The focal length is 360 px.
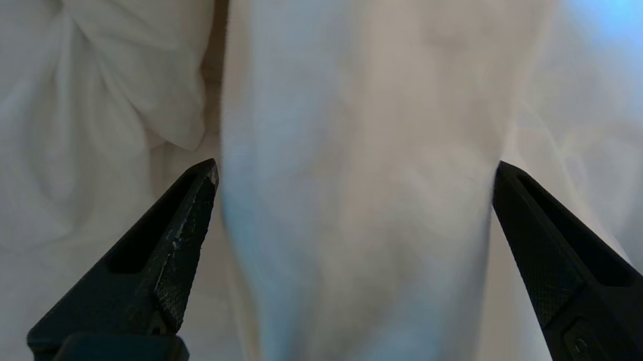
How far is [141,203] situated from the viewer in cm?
17.7

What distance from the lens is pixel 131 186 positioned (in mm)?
175

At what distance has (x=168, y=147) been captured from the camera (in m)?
0.193

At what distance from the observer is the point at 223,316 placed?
18.0 cm

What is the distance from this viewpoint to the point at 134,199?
0.177 meters

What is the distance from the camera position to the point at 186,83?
160mm

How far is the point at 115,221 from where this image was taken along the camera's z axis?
0.175m

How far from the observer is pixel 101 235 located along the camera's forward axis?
0.565ft
